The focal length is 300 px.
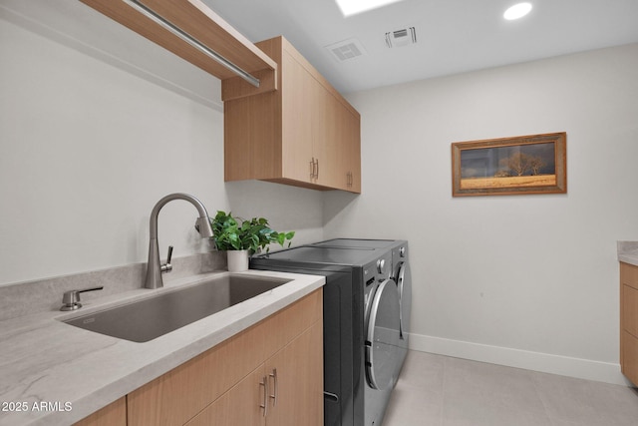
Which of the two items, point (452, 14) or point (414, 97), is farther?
point (414, 97)

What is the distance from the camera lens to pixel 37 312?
962 millimetres

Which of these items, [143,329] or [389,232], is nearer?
[143,329]

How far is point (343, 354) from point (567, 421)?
5.00 ft

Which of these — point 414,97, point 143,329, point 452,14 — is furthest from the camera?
point 414,97

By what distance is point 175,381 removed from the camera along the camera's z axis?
69 centimetres

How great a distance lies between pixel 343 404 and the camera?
1.39 metres

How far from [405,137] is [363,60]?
807 millimetres

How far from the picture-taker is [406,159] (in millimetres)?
2777

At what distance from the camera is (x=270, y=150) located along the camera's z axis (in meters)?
1.66

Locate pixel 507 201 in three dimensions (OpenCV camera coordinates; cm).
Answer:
(157, -10, 245)

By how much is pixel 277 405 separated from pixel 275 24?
2047mm

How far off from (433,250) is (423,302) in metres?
0.49

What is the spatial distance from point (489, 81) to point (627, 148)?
1.09 metres

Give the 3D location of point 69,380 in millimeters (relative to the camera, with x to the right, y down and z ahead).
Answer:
(-468, 314, 553)

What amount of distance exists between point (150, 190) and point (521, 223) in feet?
8.72

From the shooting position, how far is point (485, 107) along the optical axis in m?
2.52

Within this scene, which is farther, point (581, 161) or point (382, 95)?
point (382, 95)

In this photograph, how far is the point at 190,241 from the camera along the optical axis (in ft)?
5.15

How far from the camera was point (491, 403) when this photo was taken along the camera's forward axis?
194cm

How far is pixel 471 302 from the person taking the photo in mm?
2559

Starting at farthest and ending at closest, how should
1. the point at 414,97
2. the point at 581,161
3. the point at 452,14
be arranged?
1. the point at 414,97
2. the point at 581,161
3. the point at 452,14

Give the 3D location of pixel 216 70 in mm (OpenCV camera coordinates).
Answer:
(-571, -797, 1651)
